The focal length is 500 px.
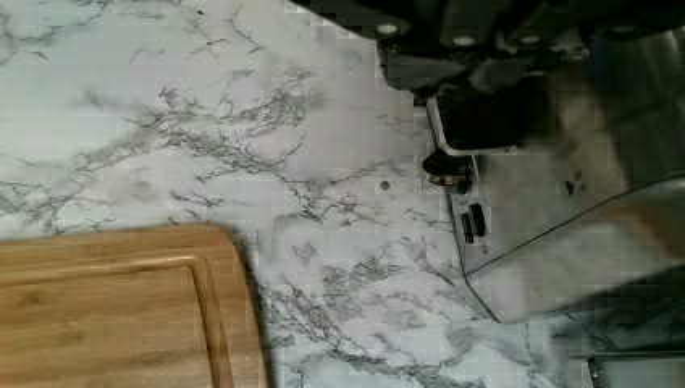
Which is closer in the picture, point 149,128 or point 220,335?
point 220,335

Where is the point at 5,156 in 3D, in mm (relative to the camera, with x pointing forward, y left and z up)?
(298, 206, 20)

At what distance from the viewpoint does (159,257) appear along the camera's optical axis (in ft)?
0.877

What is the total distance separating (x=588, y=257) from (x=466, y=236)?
0.090 metres

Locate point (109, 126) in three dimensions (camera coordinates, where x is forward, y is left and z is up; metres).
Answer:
(0.309, 0.149, 0.038)

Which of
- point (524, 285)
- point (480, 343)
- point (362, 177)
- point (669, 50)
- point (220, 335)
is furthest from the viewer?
point (362, 177)

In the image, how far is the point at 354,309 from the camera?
0.928ft

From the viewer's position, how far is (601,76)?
155mm

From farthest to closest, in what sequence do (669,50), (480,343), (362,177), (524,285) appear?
(362,177) > (480,343) > (524,285) > (669,50)

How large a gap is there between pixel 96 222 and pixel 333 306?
0.477 feet

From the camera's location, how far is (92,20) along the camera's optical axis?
0.332 metres

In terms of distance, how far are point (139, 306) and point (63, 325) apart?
0.037 metres

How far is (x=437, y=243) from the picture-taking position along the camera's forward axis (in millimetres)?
299

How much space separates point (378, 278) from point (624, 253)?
155mm

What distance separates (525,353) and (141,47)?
30.3 cm

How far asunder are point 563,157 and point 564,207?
17 mm

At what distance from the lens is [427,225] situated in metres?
0.302

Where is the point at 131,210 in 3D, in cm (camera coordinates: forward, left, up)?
(29.2, 12.8, -1.3)

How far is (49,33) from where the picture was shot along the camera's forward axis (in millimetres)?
327

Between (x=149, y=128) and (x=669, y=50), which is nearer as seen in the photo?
(x=669, y=50)

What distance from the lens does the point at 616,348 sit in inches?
11.26

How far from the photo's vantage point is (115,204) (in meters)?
0.293
